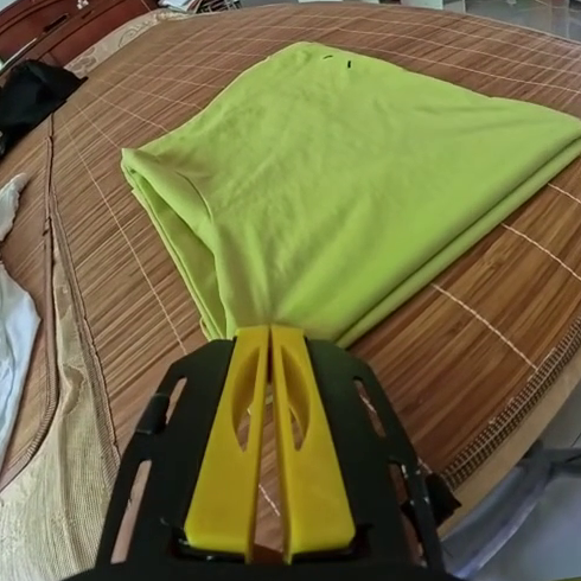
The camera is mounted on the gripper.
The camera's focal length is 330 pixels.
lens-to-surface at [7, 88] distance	107 centimetres.
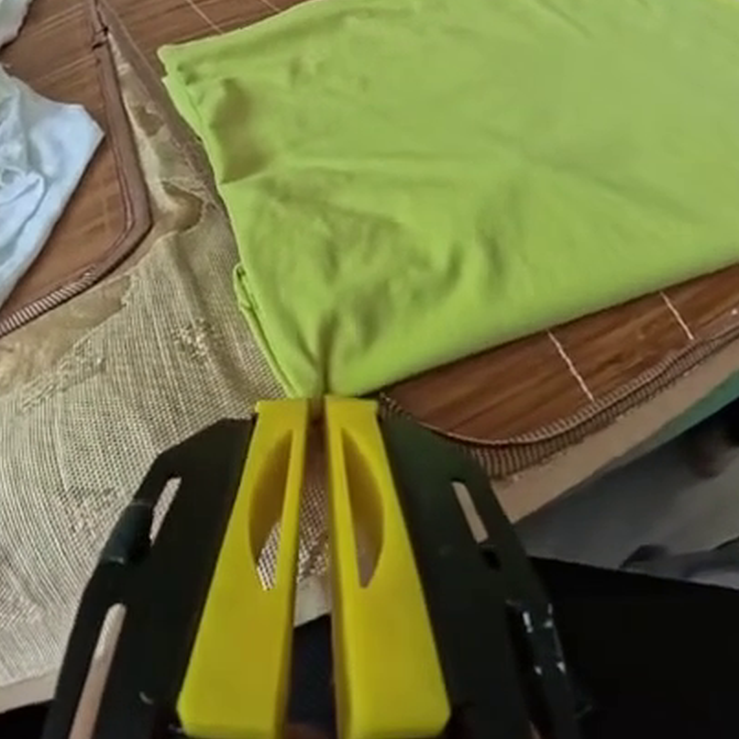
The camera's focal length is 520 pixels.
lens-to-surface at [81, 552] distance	16 centimetres.
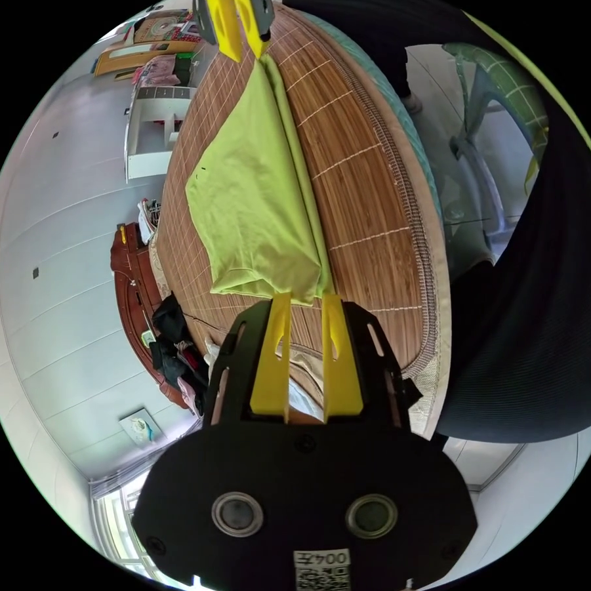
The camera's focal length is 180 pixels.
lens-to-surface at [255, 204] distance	24 centimetres.
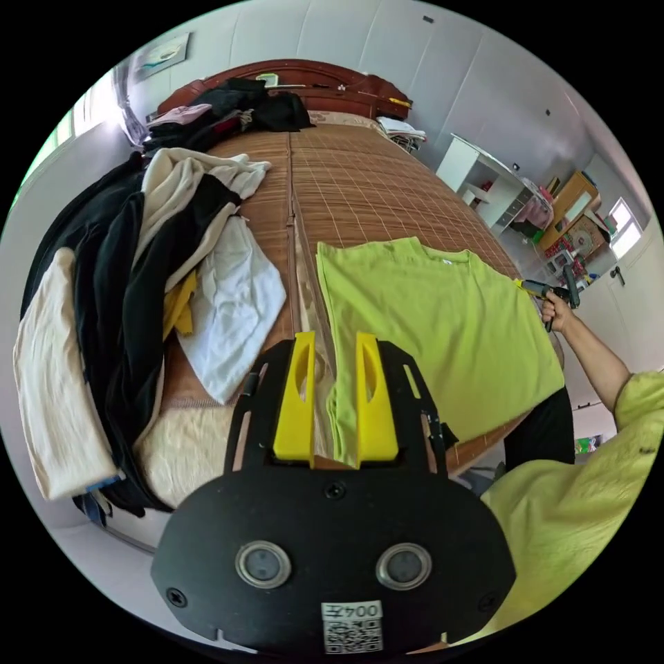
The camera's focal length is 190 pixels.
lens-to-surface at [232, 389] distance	24 centimetres.
